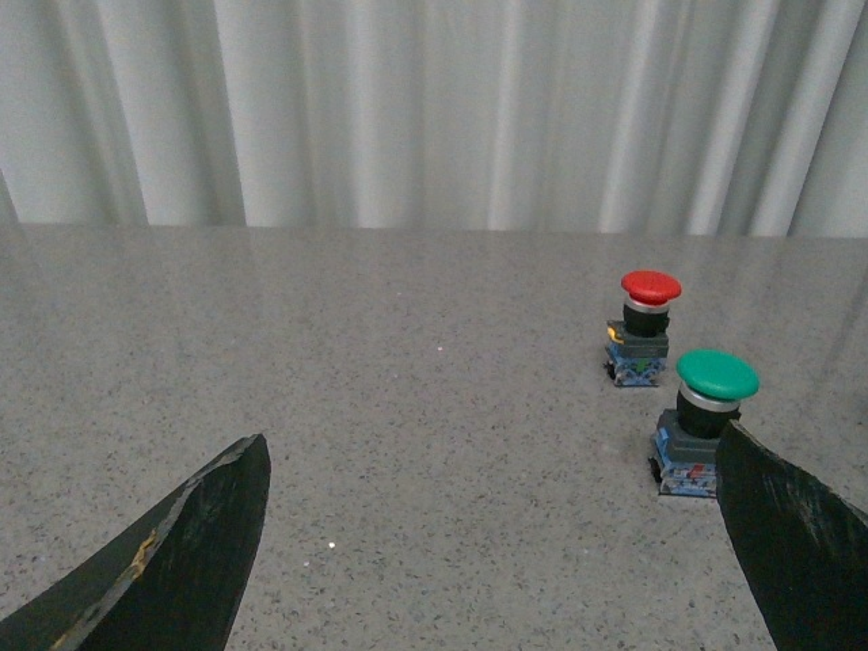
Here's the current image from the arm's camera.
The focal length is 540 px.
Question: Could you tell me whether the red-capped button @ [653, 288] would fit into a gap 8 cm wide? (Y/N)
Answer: Y.

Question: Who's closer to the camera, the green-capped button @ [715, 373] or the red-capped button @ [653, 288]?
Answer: The green-capped button.

